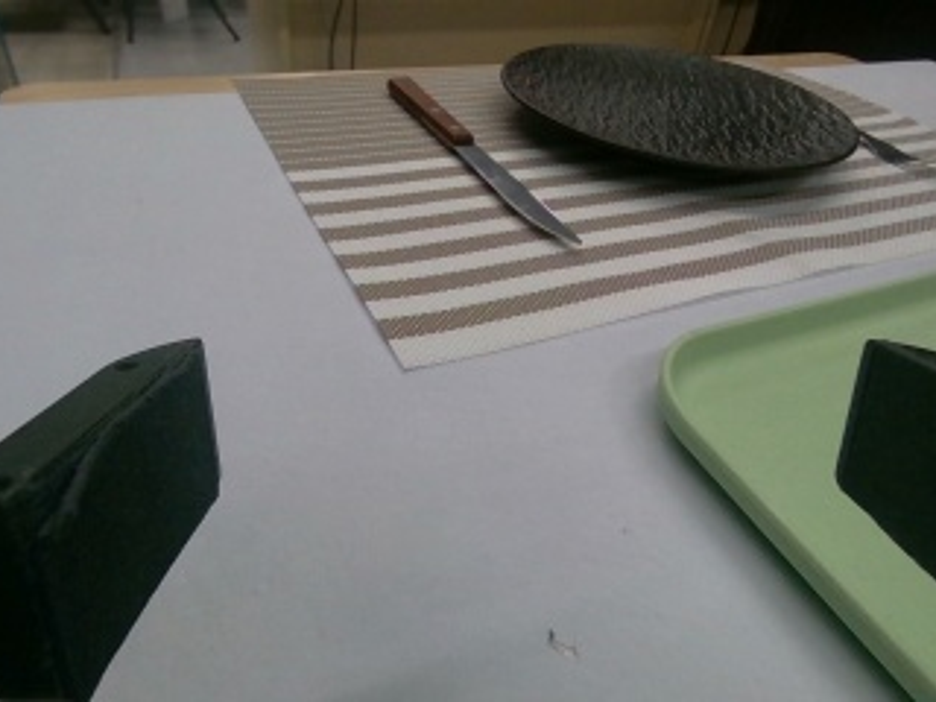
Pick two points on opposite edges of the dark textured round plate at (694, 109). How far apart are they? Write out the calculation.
Real size ≈ 20.1 cm
Edge pixels: (505, 69), (853, 149)
Apparent size = √((853 - 505)² + (149 - 69)²) = 357 px
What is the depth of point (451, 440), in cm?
18.4
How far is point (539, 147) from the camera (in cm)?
35.7
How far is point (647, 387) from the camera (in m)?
0.21
